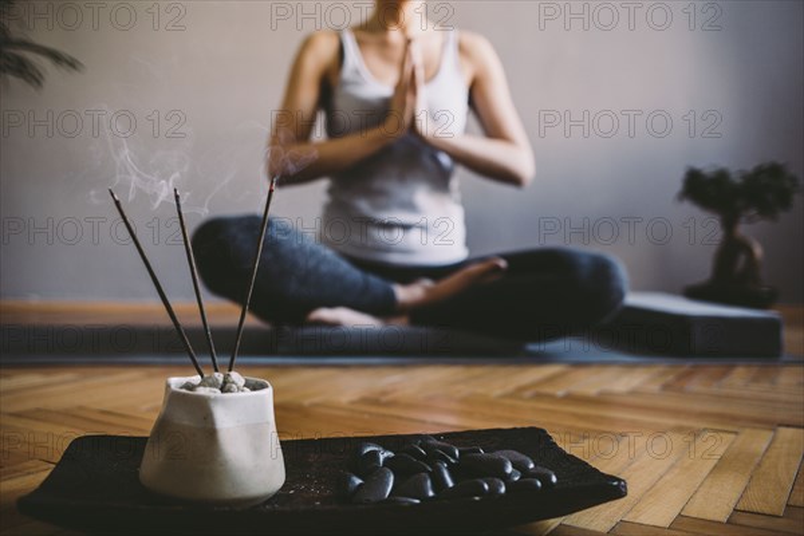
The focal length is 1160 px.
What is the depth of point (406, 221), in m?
2.179
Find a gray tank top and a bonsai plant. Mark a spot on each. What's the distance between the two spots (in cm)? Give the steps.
Gray tank top: pixel (399, 172), depth ≈ 222.4 cm
Bonsai plant: pixel (733, 212), depth ≈ 262.1 cm
Offset in the image plane ≈ 75.2 cm
Depth offset = 262.1 - 222.4 = 39.7 cm
Total distance = √(offset in the image plane² + depth offset²) = √(75.2² + 39.7²) = 85.0 cm
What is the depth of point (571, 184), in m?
2.934
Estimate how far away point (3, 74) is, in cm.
213.7
